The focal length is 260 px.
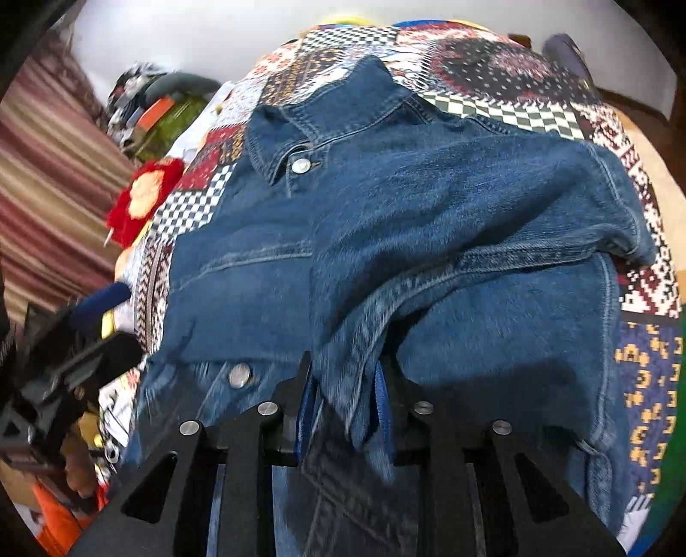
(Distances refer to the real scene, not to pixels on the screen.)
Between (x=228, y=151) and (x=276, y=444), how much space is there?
18.22 inches

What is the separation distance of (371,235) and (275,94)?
53.7 cm

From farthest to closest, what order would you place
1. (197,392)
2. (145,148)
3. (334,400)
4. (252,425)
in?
(145,148) → (197,392) → (334,400) → (252,425)

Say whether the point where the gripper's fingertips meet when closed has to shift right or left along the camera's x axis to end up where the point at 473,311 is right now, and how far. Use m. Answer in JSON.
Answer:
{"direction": "right", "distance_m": 0.061}

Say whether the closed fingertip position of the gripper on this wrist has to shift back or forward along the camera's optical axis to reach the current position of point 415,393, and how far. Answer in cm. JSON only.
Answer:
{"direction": "back", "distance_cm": 3.7}

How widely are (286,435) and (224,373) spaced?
0.370 ft

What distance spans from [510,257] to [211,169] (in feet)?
1.563

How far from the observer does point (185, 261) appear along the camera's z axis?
30.3 centimetres

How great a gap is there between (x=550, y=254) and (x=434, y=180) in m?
0.076

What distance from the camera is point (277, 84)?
443 millimetres

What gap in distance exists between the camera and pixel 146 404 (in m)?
0.193

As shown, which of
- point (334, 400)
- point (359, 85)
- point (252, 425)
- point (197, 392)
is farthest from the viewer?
point (359, 85)

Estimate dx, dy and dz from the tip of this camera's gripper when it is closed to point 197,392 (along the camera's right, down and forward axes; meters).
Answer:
(-0.111, 0.040, 0.033)

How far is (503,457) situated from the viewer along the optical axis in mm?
53

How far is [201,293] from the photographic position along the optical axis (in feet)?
0.804

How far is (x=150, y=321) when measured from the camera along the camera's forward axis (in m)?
0.377

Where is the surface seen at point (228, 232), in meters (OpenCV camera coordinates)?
(-0.132, -0.063, 0.271)

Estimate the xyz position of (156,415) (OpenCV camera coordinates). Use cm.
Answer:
(-17.4, 11.7, 17.5)

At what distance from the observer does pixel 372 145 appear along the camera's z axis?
213 millimetres

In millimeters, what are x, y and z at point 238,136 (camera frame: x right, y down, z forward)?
(-182, -258, 367)

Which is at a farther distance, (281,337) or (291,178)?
(291,178)

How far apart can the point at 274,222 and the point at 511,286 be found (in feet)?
0.670

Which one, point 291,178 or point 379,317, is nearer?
point 379,317

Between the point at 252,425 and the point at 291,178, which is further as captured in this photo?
the point at 291,178

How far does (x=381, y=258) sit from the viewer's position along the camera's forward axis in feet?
0.378

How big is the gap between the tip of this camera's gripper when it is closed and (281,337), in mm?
61

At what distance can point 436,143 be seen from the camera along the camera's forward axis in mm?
191
